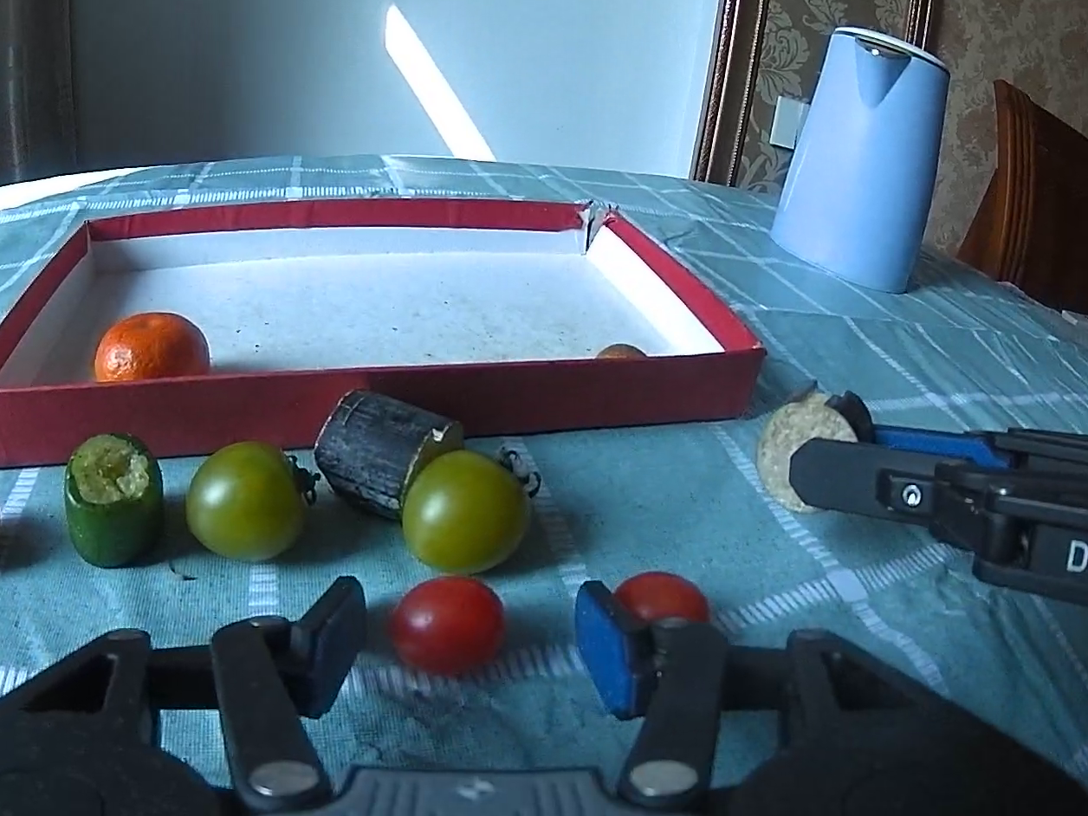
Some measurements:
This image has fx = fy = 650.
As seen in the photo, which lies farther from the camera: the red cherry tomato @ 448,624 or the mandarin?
The mandarin

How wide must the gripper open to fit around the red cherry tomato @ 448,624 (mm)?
28 mm

